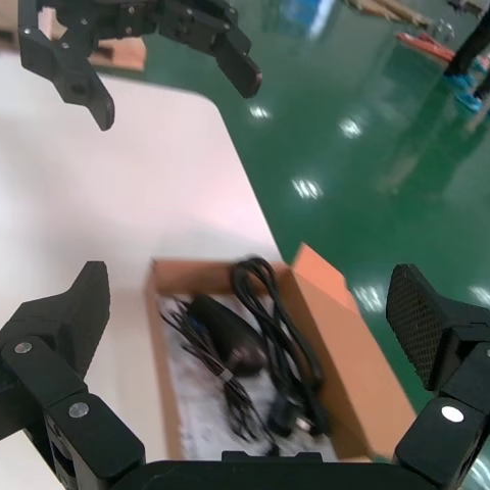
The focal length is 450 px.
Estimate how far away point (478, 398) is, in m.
0.09
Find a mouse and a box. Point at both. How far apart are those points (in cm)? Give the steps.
Mouse: pixel (238, 341), depth ≈ 45.7 cm
Box: pixel (363, 398), depth ≈ 46.7 cm
Offset across the image ≈ 14.7 cm
Depth offset = 46.7 - 45.7 = 1.0 cm
Straight-line distance = √(offset across the image² + depth offset²) = √(14.7² + 1.0²) = 14.7 cm
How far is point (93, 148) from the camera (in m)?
0.68
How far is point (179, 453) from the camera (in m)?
0.39
